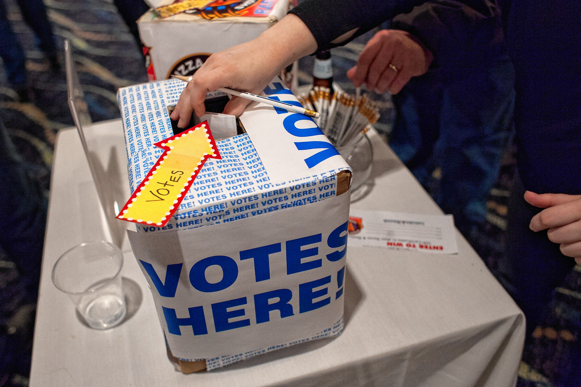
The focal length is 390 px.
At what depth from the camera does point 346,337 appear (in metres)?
0.61

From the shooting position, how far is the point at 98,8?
3.28 meters

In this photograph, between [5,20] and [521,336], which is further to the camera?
[5,20]

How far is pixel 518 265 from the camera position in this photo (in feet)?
2.99

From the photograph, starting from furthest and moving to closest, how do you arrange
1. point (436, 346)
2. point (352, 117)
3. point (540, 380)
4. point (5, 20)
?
1. point (5, 20)
2. point (540, 380)
3. point (352, 117)
4. point (436, 346)

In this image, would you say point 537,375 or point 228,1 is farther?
point 537,375

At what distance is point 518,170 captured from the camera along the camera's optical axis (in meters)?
0.81

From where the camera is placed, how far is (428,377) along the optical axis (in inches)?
26.2

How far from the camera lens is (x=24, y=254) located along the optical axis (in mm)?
1276

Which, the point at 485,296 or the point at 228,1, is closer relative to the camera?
the point at 485,296

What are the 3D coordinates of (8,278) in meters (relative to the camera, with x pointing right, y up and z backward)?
(-1.06, -0.32, -1.45)

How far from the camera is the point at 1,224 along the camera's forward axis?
1.17m

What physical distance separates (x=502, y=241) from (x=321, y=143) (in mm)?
1382

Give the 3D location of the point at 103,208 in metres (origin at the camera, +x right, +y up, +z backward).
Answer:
(-0.36, -0.03, -0.75)

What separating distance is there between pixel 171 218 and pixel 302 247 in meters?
0.16

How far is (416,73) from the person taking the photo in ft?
3.34

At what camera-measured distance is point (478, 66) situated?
43.0 inches

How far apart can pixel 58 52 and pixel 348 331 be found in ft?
10.0

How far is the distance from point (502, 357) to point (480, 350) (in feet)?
0.16

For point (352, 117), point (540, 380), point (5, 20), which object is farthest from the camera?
point (5, 20)

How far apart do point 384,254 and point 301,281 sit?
29cm

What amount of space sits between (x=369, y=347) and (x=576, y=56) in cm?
55

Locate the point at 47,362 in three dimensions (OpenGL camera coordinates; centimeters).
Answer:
(-37, -26, -58)
